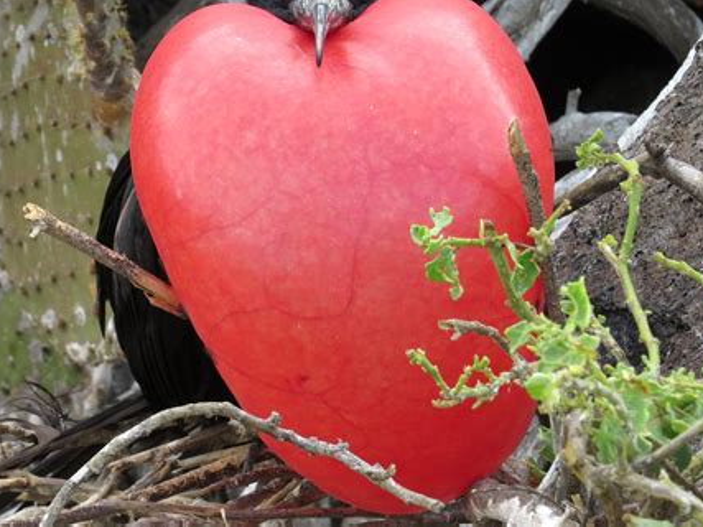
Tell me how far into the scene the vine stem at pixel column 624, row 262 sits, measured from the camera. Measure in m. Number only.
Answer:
1.13
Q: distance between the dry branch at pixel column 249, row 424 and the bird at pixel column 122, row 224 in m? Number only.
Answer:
0.35
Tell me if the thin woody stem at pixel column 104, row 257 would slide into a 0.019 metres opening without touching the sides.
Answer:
Yes
